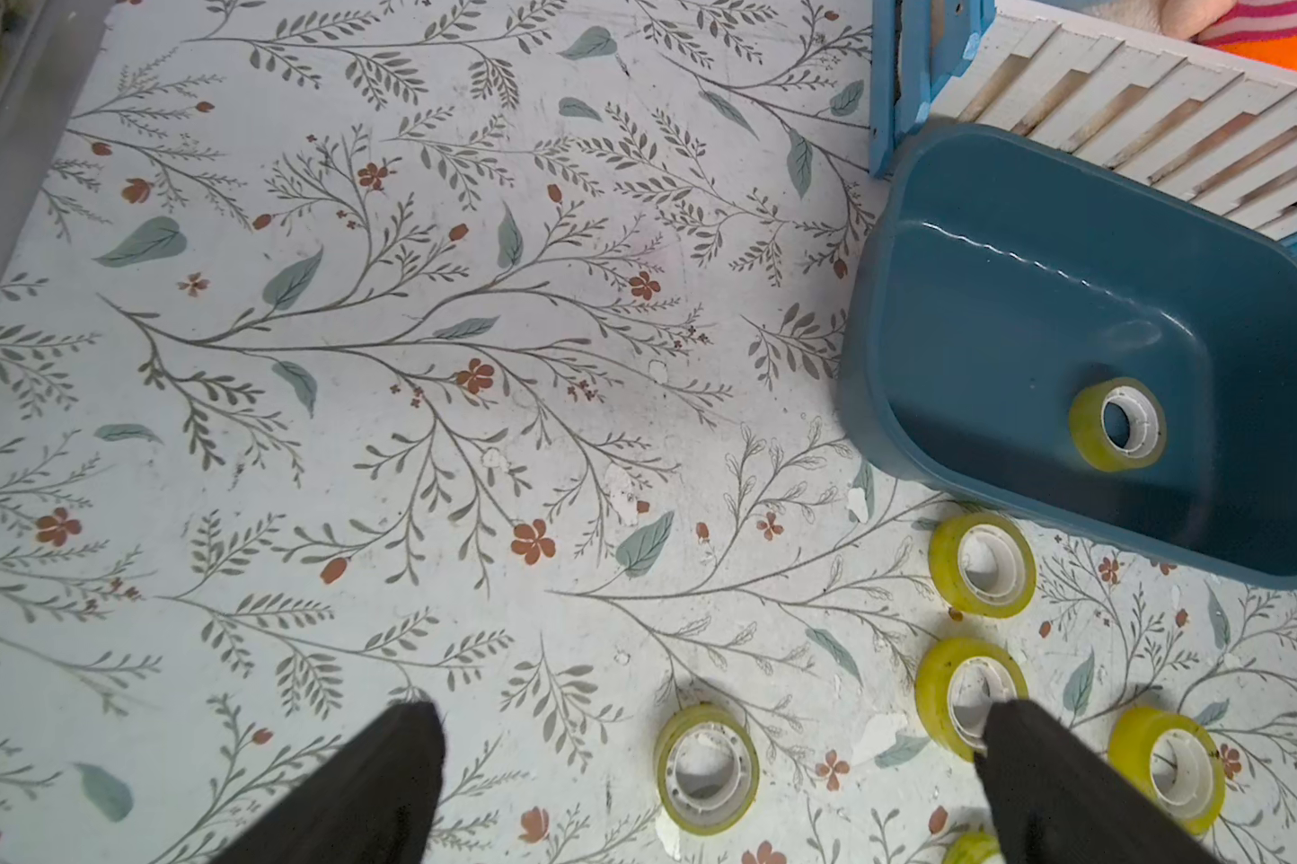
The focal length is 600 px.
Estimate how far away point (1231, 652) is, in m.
0.321
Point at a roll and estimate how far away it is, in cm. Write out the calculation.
Position in the image: (977, 556)
Edges: (929, 565), (1036, 565)
Apparent span = 1036 − 929 = 107 px
Physical span ≈ 5.4 cm
Depth = focal length × physical span ÷ apparent span = 600 × 5.4 ÷ 107 = 30.3 cm
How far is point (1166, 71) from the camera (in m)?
0.284
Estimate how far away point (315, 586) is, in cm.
24.9
